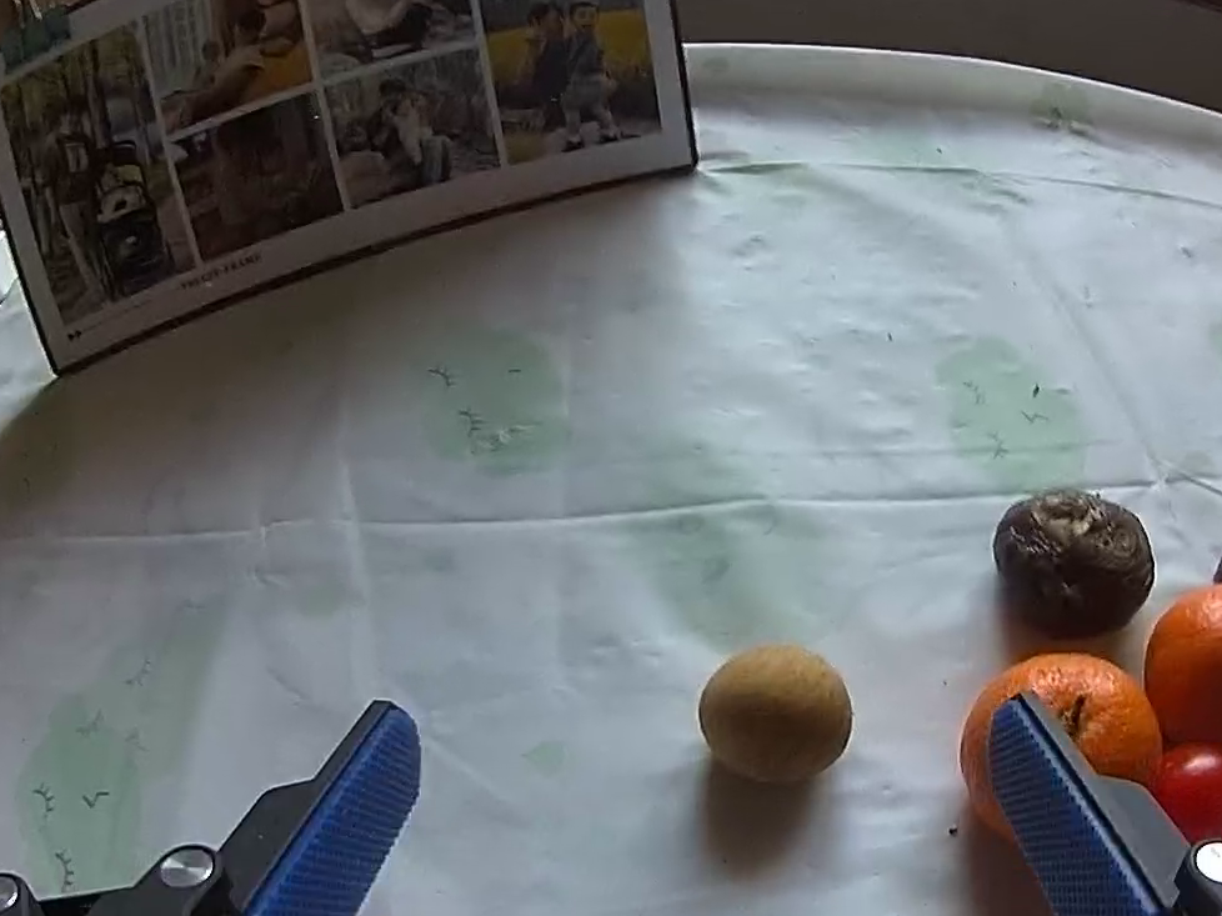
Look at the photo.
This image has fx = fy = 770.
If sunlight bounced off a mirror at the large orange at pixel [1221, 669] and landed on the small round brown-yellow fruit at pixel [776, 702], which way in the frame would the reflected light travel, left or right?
left

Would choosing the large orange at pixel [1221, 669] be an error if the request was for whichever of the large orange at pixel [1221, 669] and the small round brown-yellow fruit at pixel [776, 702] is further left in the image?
yes

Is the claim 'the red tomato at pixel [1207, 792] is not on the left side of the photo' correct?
yes

